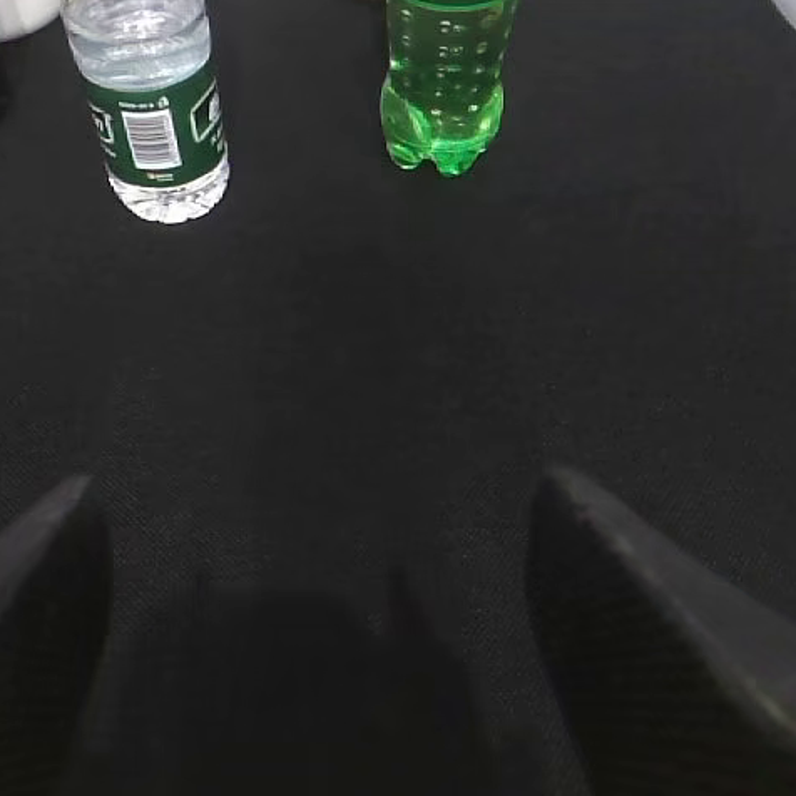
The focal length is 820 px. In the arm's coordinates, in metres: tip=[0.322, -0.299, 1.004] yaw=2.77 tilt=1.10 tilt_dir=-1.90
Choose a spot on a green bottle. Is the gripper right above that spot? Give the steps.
Green bottle: at (449, 79)
Spot straight below the gripper: (363, 777)
Gap right in the picture ≈ 0.054 m
Gap up in the picture ≈ 0.273 m
Picture right, in the arm's axes = (cos(yaw), sin(yaw)) = (cos(2.77), sin(2.77)) = (-0.932, 0.363)
Picture up, in the arm's axes = (-sin(yaw), cos(yaw)) = (-0.363, -0.932)
Move = gap right × picture right + gap up × picture up = 0.054 × (-0.932, 0.363) + 0.273 × (-0.363, -0.932) = (-0.149, -0.235) m
Goal = tip + move = (0.322, -0.299) + (-0.149, -0.235) = (0.173, -0.534) m
Distance to move = √((-0.149)² + (-0.235)²) = 0.278 m
Lined up (within 0.02 m)? 0.278 ≥ 0.02, so no
